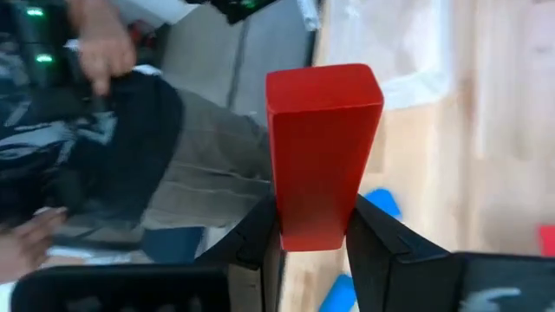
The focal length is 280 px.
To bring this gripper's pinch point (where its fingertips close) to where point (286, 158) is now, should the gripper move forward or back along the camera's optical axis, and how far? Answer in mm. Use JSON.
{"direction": "back", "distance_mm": 40}

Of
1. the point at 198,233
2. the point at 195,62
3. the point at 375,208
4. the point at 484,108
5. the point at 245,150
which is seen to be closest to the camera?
the point at 375,208

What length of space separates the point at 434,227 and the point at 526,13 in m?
0.232

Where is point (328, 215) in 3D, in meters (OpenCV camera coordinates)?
(0.014, 0.019, 0.089)

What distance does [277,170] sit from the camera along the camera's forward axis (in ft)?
0.239

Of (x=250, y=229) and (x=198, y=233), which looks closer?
(x=250, y=229)

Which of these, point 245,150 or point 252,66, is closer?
point 245,150

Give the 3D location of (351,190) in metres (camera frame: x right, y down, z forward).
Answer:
(0.020, 0.010, 0.080)

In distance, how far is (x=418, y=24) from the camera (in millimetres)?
354

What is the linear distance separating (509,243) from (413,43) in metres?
0.247

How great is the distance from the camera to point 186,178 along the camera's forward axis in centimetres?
74.8

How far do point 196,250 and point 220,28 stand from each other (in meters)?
2.097

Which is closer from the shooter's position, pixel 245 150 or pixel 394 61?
pixel 394 61

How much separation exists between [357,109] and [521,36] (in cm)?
32.7

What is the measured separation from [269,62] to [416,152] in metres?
1.744

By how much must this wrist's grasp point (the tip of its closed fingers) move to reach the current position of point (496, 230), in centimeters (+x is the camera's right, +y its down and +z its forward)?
(18.5, 4.9, 14.6)

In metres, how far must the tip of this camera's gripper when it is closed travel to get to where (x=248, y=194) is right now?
0.820

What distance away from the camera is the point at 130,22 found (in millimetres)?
3053

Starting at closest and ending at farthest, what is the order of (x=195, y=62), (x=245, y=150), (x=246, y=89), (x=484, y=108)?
(x=484, y=108) < (x=245, y=150) < (x=246, y=89) < (x=195, y=62)

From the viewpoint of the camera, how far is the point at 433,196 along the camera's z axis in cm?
29.9

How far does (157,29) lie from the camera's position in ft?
11.272

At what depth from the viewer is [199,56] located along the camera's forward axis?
2.736 m

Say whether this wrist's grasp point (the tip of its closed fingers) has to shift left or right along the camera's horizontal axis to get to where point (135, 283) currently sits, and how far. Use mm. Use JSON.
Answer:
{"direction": "left", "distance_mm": 29}

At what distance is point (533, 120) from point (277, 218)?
0.955 feet

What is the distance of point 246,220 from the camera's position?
3.18 inches

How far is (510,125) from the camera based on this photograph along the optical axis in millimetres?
265

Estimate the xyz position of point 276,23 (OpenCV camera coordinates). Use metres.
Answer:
(-0.049, -0.939, 1.979)
